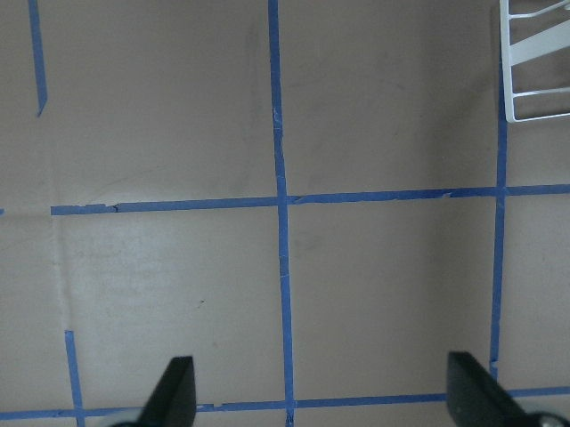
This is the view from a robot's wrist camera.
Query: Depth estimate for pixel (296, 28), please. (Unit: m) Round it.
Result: ~0.42 m
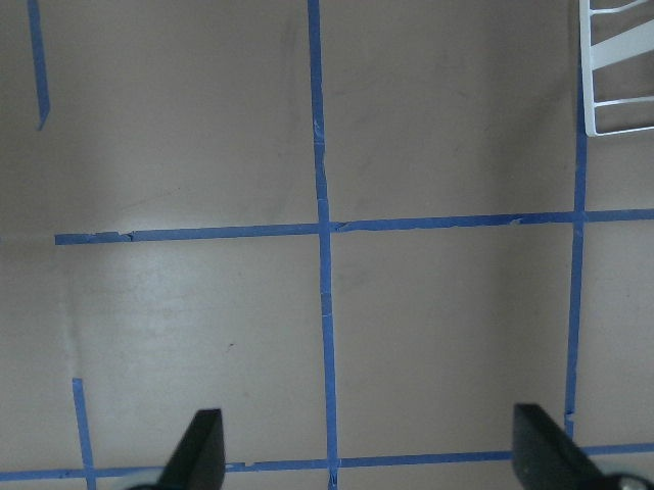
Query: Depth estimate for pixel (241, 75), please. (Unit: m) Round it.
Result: ~0.42 m
